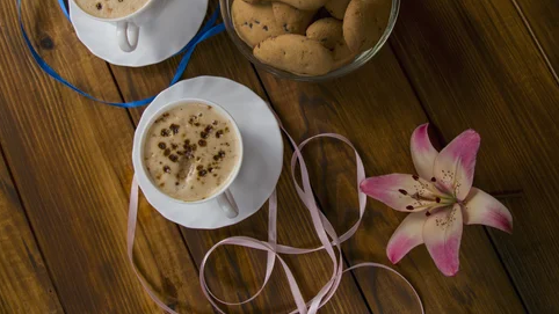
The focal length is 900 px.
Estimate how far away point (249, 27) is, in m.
0.792
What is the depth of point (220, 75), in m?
0.891
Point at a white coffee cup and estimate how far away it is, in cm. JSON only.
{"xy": [126, 21], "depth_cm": 82.7}
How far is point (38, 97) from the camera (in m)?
0.907
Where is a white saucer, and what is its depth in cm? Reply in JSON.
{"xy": [253, 148], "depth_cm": 85.6}
